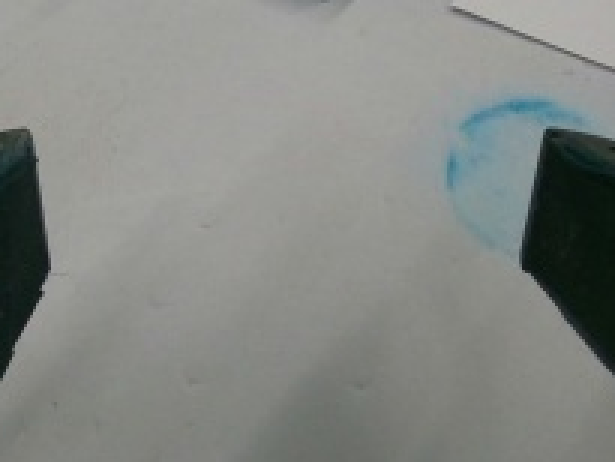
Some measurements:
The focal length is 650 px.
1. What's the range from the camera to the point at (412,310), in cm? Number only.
14.9
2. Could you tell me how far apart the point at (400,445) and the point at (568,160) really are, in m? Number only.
0.068
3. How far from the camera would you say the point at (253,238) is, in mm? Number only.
162
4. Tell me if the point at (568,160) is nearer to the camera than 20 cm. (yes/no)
yes
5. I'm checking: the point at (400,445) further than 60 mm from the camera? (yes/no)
yes
